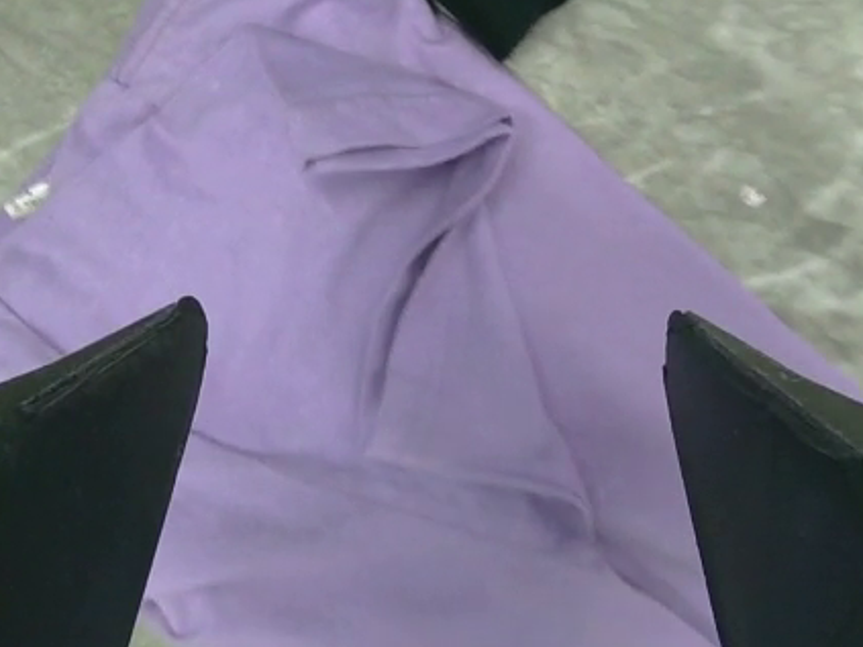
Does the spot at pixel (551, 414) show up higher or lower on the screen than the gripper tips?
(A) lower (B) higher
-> A
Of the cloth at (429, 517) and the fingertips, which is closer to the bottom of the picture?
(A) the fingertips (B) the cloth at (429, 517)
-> B
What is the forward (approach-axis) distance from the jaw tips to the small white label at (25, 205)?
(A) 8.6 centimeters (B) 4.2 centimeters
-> A
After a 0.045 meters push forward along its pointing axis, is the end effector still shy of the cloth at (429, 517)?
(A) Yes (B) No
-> B
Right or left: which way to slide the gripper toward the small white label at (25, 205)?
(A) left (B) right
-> A
